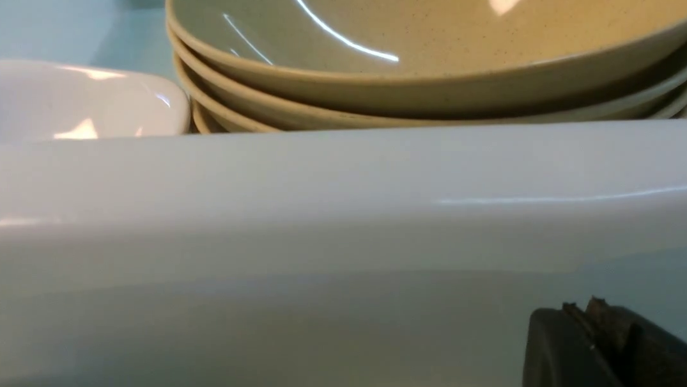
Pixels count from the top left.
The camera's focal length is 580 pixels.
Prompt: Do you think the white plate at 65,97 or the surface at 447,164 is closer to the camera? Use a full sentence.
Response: Checking the white plate at 65,97 against the surface at 447,164, the one with less depth is the surface at 447,164.

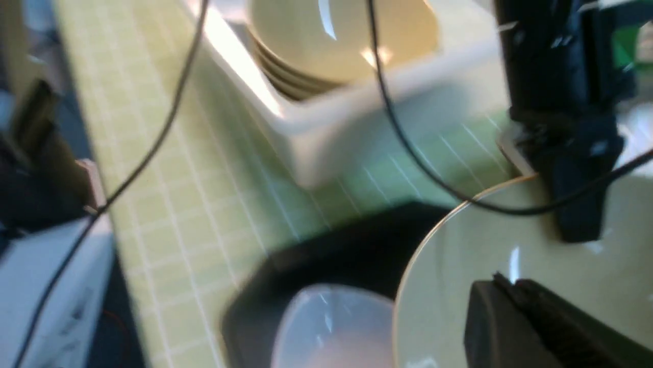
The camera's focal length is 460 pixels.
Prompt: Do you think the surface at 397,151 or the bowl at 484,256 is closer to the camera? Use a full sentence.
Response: Checking the surface at 397,151 against the bowl at 484,256, the one with less depth is the bowl at 484,256.

